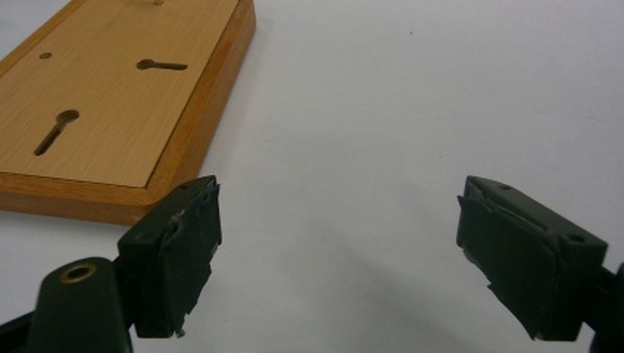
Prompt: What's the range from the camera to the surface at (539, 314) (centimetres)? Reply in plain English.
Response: About 6.5 centimeters from the camera.

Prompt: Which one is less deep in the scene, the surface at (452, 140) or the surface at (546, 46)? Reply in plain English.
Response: I'd say the surface at (452, 140).

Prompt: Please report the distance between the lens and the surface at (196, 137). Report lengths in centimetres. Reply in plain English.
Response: 14.8 centimeters, roughly.

